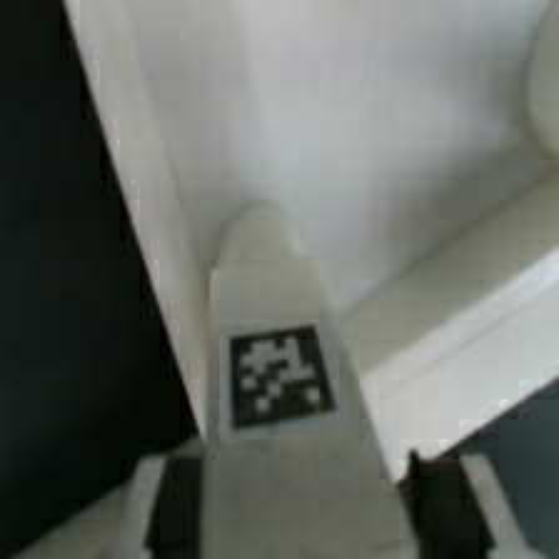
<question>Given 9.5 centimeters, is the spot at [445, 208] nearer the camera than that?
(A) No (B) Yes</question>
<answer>(A)</answer>
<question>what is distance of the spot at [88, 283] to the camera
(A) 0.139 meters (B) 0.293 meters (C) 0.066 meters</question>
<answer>(A)</answer>
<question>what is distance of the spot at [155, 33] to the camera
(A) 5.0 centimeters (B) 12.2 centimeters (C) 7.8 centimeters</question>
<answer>(B)</answer>
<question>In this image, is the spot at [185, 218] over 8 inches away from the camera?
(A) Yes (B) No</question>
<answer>(B)</answer>
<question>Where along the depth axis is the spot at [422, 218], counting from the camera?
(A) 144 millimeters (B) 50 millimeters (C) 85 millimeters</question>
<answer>(A)</answer>
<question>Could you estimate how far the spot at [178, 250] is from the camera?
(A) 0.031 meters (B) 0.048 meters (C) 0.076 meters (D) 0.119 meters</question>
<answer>(D)</answer>
